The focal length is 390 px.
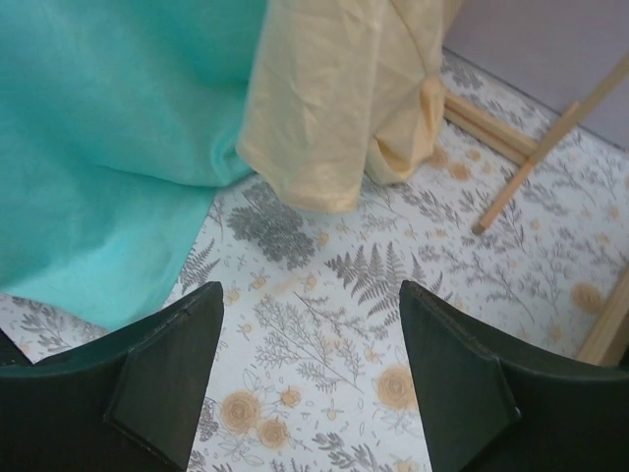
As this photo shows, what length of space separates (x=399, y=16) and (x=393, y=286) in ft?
0.970

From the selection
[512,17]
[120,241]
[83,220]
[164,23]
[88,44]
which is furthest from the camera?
[512,17]

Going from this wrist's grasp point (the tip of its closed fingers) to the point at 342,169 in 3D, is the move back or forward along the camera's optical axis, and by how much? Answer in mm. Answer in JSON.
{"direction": "forward", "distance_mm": 158}

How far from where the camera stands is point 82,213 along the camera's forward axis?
405 mm

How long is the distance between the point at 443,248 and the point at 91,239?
0.416 m

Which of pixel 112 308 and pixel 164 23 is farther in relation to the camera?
pixel 112 308

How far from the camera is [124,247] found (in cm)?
44.2

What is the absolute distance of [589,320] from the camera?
46.0 cm

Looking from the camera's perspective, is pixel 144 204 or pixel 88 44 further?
pixel 144 204

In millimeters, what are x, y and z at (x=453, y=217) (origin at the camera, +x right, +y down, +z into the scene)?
(182, -30, 507)

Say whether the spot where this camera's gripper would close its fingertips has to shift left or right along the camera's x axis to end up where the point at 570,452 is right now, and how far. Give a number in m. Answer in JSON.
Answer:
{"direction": "right", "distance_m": 0.038}

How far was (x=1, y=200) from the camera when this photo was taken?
0.340 meters

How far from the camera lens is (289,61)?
23.8 cm

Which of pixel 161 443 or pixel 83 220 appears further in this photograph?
pixel 83 220

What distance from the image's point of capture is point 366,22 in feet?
0.683

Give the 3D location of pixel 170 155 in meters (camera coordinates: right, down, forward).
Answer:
(-0.156, -0.092, 0.417)

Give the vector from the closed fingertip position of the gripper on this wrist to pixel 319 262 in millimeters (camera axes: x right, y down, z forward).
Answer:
(8, 8, 329)

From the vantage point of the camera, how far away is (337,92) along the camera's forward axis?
9.54 inches

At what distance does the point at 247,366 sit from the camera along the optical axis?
428mm

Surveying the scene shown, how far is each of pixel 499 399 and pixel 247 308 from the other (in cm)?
40.3

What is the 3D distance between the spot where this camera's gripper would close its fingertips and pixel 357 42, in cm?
15.0

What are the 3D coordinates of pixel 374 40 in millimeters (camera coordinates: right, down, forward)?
(34, -115, 220)

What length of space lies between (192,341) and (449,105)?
53.8 centimetres

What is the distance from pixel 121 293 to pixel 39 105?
204 millimetres

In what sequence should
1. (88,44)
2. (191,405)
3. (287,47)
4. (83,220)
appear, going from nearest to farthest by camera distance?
1. (191,405)
2. (287,47)
3. (88,44)
4. (83,220)

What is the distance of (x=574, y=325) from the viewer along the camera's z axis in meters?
0.456

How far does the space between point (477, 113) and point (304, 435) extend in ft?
1.528
